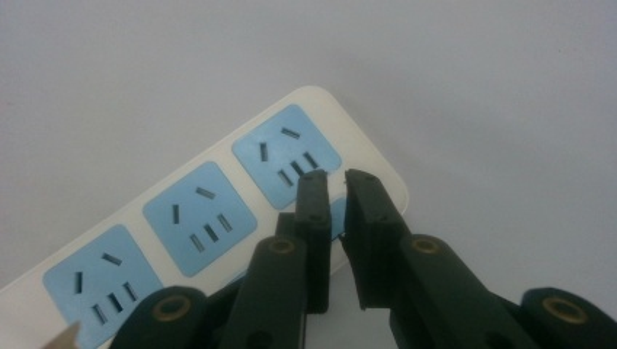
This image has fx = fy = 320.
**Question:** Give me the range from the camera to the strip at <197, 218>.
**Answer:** 123 mm or so.

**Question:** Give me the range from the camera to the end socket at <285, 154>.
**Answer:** 130 mm or so.

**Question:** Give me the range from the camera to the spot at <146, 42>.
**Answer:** 172 mm or so.

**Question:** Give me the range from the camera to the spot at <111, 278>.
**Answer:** 117 mm or so.

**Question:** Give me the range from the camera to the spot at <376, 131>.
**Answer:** 166 mm or so.

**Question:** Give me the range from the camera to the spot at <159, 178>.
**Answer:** 156 mm or so.

